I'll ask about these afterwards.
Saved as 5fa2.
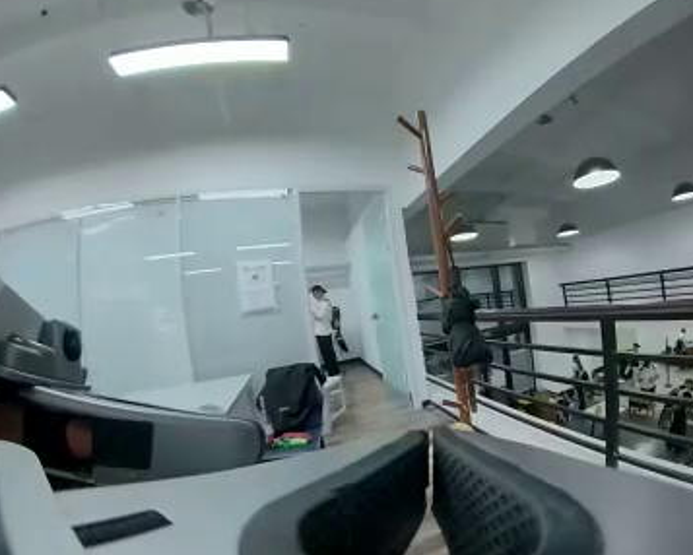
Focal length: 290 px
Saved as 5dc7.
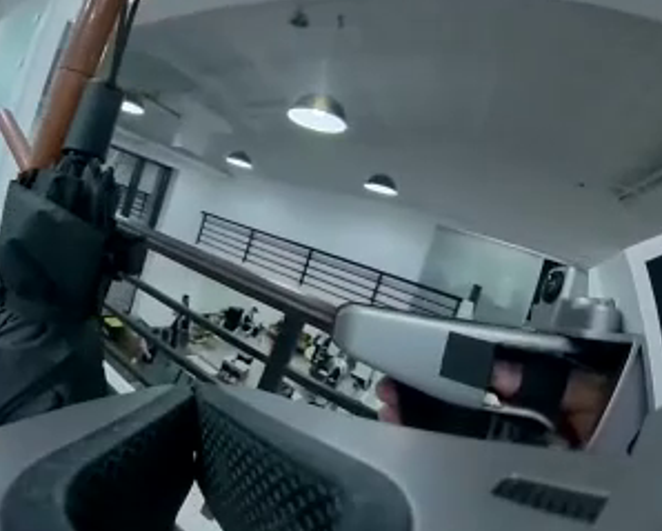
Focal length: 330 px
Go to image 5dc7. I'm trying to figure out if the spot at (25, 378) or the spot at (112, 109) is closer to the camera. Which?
the spot at (25, 378)
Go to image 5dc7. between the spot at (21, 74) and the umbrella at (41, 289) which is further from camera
the spot at (21, 74)
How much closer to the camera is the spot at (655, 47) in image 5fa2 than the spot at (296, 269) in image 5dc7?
18.3 feet
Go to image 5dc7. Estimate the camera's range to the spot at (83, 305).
0.6 feet
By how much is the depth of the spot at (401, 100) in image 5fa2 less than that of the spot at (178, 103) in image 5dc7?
5.5 feet
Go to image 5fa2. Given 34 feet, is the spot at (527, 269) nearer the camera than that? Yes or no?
yes
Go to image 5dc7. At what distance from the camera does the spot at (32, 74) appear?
4.4 feet
